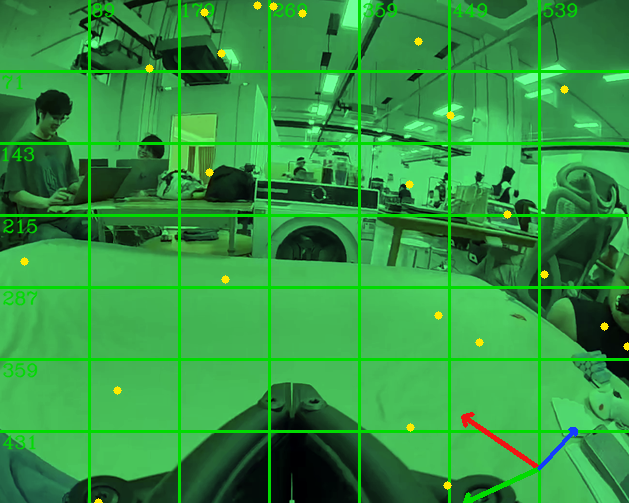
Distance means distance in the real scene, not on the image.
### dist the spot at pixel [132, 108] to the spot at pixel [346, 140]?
roughly 18.8 feet

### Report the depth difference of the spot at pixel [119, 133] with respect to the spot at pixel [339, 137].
roughly -10.4 feet

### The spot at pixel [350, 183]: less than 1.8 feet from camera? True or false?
false

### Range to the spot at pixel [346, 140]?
roughly 25.3 feet

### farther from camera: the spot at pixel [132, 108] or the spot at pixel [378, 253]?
the spot at pixel [132, 108]

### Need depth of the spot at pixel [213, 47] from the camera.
roughly 13.4 feet

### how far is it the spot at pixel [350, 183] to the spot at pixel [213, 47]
roughly 16.1 feet

